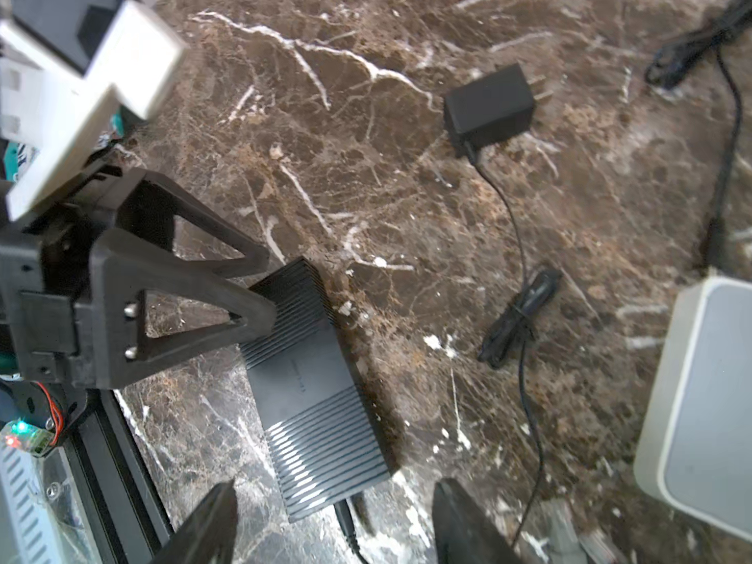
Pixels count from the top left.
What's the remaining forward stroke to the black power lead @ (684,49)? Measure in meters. The forward distance from the fingertips along the gripper's axis to the black power lead @ (684,49) is 0.182 meters.
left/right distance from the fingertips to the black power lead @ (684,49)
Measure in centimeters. The lateral move that lines the hand up with the black power lead @ (684,49) is 21.0 centimeters right.
